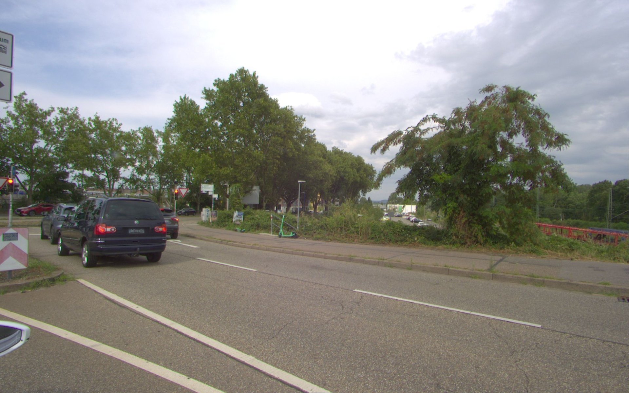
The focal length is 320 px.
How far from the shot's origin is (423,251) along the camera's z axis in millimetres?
11530

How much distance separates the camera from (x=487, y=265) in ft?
28.2

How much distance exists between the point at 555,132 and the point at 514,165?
4.93 ft

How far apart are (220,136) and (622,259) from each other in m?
41.3

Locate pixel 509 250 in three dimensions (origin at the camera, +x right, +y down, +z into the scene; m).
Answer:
(6.57, 1.56, 10.84)

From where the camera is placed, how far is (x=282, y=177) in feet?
191

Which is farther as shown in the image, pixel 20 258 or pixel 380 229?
pixel 380 229

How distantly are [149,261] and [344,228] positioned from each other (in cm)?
900

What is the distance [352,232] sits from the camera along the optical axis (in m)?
15.2

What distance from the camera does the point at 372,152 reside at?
14366 millimetres

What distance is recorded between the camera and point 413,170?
1248cm

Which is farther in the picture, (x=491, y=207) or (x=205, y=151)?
(x=205, y=151)

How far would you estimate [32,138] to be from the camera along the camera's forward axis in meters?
38.6

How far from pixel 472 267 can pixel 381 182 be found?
5.36m

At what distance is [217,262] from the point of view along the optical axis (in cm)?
925

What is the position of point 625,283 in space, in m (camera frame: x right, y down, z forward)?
(6.39, 1.60, 6.61)

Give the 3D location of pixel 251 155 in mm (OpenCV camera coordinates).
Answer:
(-8634, -6218, 43836)

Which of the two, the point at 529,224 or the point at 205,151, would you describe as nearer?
the point at 529,224

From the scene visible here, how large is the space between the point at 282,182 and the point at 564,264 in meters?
52.9

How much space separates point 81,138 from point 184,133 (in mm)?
14377

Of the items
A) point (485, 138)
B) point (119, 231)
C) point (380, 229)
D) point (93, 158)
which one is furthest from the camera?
point (93, 158)

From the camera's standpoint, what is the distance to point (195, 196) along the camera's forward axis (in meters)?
76.0

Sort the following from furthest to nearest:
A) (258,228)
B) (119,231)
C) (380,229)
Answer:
1. (258,228)
2. (380,229)
3. (119,231)
